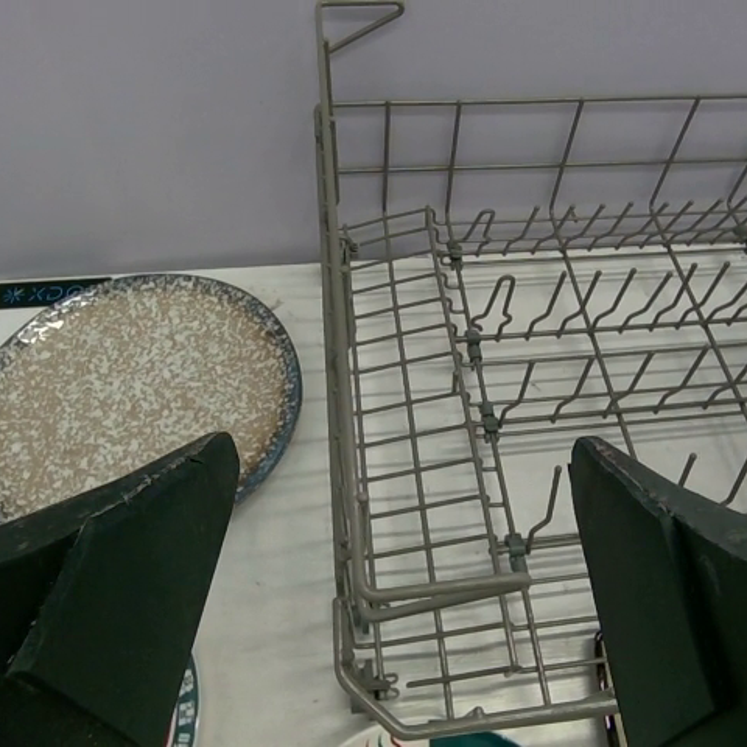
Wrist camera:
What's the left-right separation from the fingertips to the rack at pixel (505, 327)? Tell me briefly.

For the rack at pixel (505, 327): 8.1 cm right.

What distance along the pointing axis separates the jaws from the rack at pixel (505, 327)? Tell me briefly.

32.4 cm in the pointing direction.

